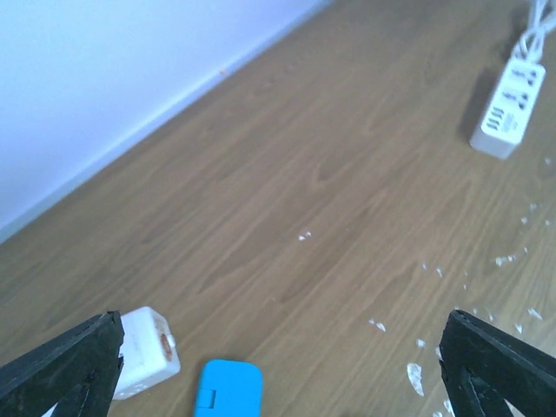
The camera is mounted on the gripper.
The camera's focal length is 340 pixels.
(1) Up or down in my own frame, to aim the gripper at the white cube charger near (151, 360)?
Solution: Move the gripper down.
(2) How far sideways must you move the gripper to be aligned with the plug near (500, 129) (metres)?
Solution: 0.278 metres to the right.
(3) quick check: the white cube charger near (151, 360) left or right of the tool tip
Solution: Looks like left.
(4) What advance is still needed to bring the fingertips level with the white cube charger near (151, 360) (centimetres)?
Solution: Looks like 12.4 centimetres.
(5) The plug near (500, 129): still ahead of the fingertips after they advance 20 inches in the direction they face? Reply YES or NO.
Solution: NO.
